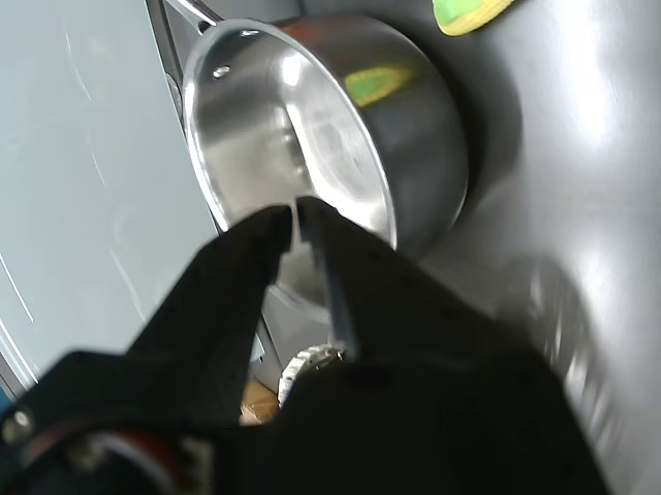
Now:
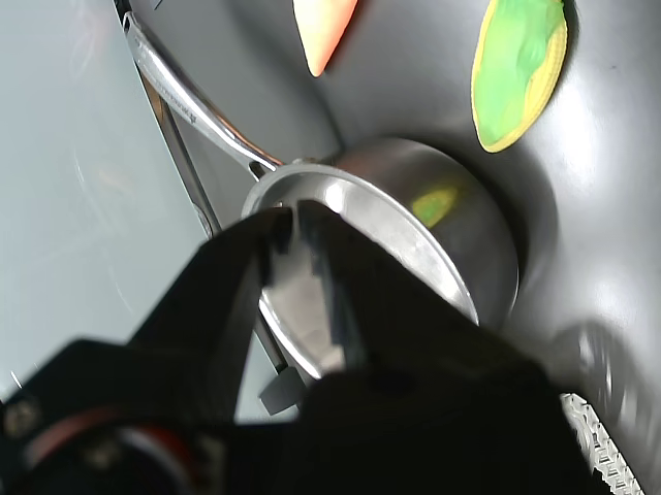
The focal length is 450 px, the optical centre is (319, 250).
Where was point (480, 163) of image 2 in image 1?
[441, 52]
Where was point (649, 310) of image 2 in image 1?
[616, 263]
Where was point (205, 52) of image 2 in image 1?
out of view
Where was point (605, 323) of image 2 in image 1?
[563, 264]
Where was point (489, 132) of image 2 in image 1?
[443, 9]
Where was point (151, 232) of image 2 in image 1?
[120, 100]
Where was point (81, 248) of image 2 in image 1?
[48, 111]
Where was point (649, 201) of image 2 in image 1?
[632, 133]
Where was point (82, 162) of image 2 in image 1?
[63, 30]
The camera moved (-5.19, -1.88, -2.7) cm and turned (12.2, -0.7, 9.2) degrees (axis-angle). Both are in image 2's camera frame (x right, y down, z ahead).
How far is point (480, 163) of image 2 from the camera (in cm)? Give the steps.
Match in image 1: (441, 52)
Lens distortion: too large to triangulate
Estimated depth ≈ 30.1 cm
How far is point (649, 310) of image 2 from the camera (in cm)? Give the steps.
Match in image 1: (616, 263)
Lens distortion: too large to triangulate
Estimated depth ≈ 24.7 cm
